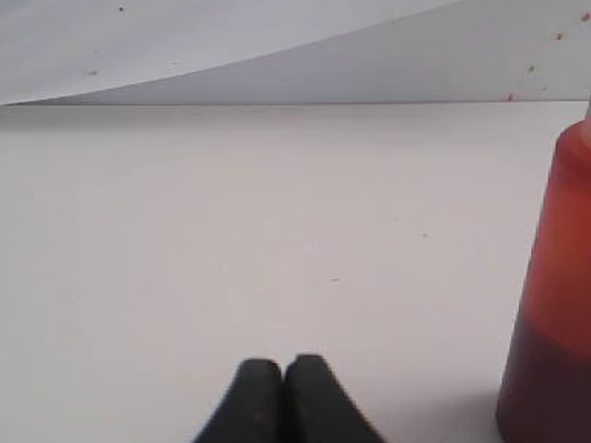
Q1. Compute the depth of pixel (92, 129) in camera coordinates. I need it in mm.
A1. Roughly 650 mm.

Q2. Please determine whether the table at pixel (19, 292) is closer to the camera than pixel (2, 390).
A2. no

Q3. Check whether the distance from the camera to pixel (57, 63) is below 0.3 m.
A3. no

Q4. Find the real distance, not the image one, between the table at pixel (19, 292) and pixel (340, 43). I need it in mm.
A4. About 356 mm, straight-line.

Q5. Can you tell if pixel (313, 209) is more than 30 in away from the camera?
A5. no

